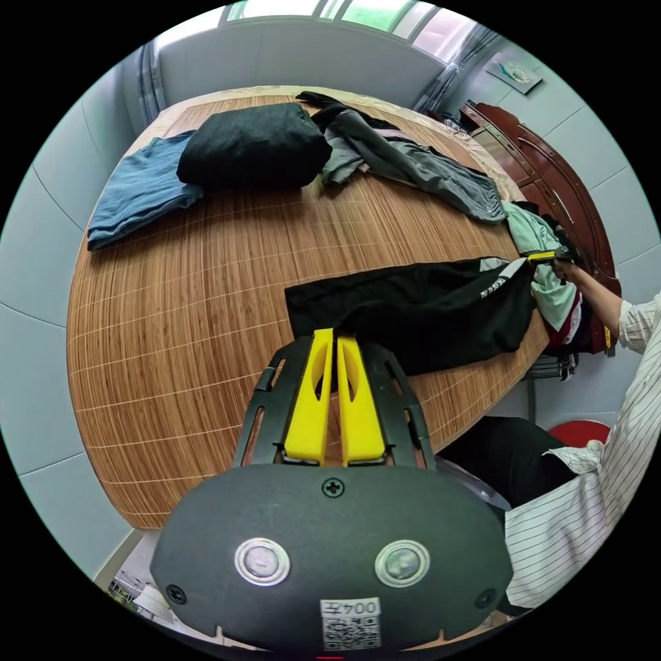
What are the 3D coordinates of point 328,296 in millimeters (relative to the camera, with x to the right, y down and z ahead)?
(-4, -53, 254)

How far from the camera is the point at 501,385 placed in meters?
0.321

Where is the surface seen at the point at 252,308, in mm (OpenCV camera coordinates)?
(-100, -35, 231)

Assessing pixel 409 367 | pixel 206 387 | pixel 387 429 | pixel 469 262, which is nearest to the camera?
pixel 387 429

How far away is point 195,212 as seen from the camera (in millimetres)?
228

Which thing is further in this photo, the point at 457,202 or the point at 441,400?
the point at 457,202

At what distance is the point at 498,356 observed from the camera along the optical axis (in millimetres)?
330

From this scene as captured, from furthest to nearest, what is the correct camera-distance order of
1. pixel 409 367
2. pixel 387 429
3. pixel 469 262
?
pixel 469 262
pixel 409 367
pixel 387 429

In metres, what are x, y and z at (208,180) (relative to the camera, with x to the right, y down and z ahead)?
(-0.185, -0.235, 0.199)

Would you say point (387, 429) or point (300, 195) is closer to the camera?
point (387, 429)

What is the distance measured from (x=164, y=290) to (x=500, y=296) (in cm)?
62.2

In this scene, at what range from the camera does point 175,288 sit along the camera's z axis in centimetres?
20.8

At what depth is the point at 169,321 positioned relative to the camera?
19.9 cm

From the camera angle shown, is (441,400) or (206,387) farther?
(441,400)

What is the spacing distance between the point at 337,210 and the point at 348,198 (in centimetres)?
4.2

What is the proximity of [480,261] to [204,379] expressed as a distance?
1.850 feet

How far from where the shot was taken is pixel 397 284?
0.286 metres

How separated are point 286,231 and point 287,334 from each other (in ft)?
0.509

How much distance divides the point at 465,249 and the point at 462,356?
0.869ft

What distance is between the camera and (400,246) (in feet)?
1.006

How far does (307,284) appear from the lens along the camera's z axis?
0.808 feet

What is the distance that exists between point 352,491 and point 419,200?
0.506 metres

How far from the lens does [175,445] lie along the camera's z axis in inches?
6.81
